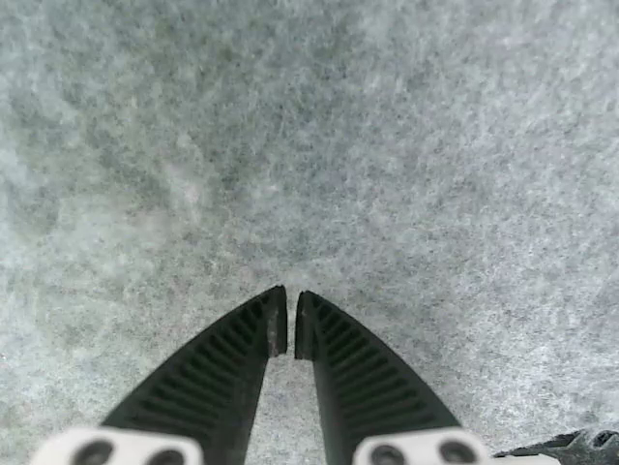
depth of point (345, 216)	150 mm
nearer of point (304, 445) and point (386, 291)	point (386, 291)
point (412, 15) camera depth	122 mm
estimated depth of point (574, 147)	136 mm
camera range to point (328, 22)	125 mm
